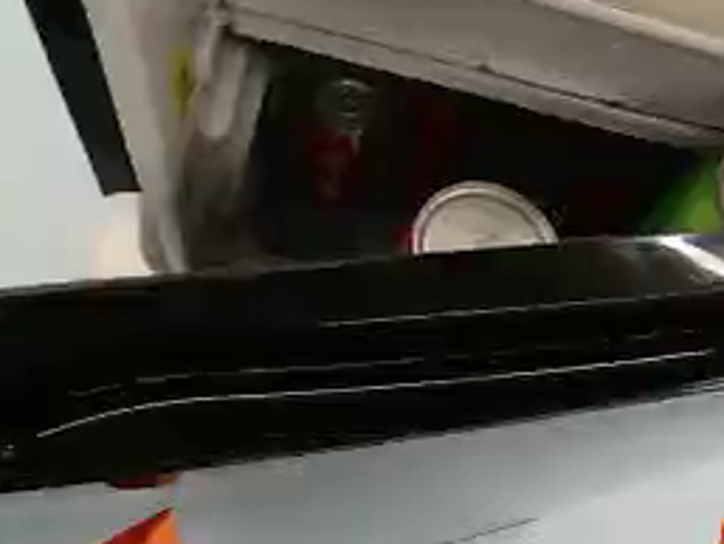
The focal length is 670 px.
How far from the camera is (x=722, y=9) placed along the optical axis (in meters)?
0.213

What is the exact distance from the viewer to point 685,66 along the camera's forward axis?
33.2cm

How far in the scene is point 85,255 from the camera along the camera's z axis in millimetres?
989

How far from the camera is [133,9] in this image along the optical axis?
28.3 centimetres

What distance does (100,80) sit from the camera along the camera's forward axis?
314 mm

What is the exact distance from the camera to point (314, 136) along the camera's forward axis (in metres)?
0.556

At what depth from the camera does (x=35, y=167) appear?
40.97 inches
